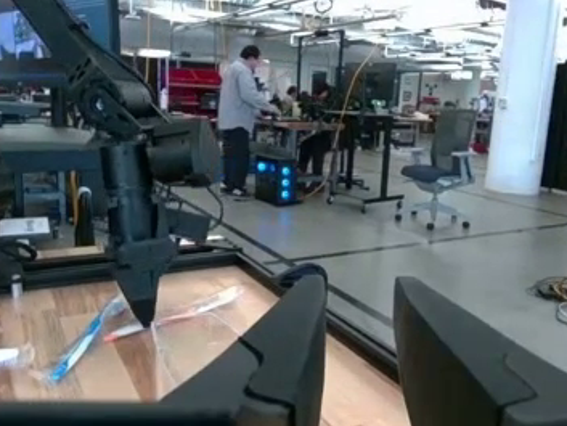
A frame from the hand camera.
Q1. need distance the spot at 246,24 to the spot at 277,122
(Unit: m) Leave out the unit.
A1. 1.49

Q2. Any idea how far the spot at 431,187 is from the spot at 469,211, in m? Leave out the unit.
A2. 1.15

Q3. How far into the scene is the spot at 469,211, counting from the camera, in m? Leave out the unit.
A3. 5.49

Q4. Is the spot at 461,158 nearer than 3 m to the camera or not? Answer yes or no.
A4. no

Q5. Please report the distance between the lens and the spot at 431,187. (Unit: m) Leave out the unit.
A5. 4.59

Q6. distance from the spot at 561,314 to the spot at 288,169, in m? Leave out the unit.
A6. 3.04

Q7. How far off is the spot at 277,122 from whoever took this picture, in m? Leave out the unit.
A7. 5.22

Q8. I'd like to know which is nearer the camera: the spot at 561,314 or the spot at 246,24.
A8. spot at 561,314

